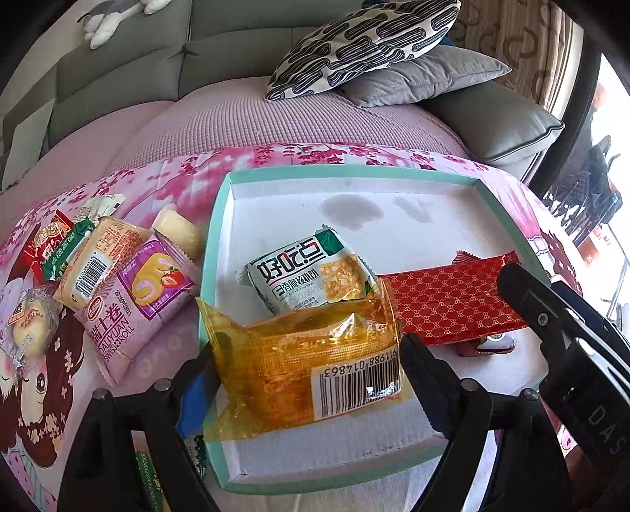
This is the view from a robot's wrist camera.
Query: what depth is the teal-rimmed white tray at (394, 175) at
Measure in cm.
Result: about 22.6 centimeters
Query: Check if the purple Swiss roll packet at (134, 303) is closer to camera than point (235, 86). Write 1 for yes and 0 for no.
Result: 1
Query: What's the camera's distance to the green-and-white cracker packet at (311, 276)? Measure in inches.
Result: about 5.6 inches
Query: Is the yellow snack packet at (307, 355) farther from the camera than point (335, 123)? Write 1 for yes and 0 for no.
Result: 0
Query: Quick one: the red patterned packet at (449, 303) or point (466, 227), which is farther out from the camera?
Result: point (466, 227)
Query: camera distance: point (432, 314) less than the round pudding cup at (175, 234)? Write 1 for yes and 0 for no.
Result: 1
